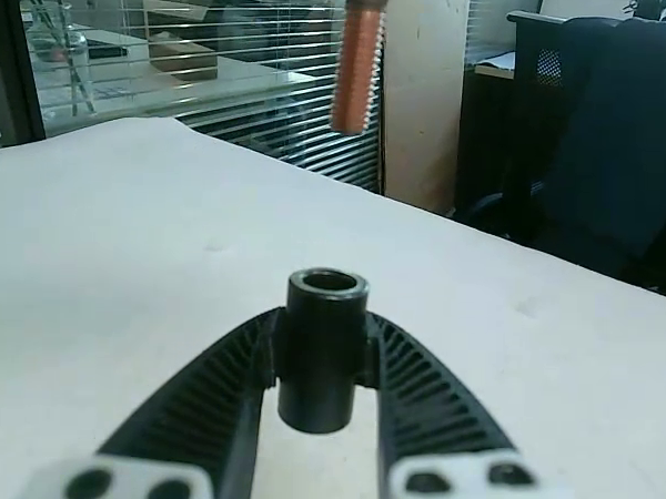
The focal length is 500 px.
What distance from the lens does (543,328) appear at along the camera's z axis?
0.345 meters

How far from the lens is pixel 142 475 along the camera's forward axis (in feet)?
0.248

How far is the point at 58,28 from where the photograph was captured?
768 mm

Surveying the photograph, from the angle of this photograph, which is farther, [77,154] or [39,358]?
[77,154]

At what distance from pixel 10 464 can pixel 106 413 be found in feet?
0.156

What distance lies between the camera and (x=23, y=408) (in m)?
0.274

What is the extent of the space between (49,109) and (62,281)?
54.4cm

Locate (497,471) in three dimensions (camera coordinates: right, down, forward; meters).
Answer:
(0.026, 0.035, 0.079)

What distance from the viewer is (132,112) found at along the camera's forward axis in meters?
0.949

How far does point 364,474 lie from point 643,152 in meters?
0.558

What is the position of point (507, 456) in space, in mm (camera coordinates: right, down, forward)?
(28, 34, 82)

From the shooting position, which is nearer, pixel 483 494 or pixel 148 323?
pixel 483 494

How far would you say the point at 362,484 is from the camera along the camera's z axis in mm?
240

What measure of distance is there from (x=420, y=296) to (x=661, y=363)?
160 mm

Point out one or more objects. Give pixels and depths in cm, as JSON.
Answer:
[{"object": "black sleeve", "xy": [324, 349], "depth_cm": 11.9}]

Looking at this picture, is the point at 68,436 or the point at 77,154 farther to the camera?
the point at 77,154

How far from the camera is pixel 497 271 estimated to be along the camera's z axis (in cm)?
41.7

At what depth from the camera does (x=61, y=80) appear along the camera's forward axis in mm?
803
